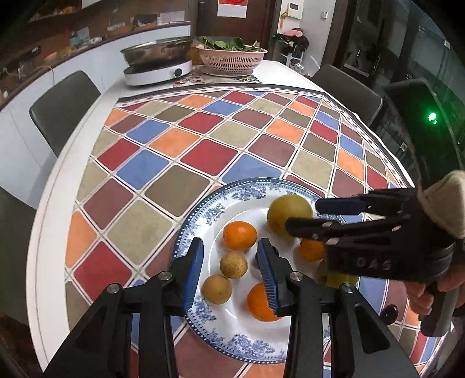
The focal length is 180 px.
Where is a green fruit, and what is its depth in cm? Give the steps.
Pixel: (291, 205)
Edge pixels: (269, 227), (305, 199)
Size in pixels = √((305 − 269)² + (227 − 199)²) = 46 px
True size ≈ 4.8 cm
Distance from the camera = focal length × true size ÷ size in pixels = 180 × 4.8 ÷ 46 = 18.8 cm
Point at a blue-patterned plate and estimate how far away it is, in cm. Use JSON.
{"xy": [228, 327], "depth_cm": 13.6}
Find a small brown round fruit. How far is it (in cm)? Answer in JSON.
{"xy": [217, 288], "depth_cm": 14.4}
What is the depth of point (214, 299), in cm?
14.3
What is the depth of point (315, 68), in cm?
134.5
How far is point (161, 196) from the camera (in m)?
0.223
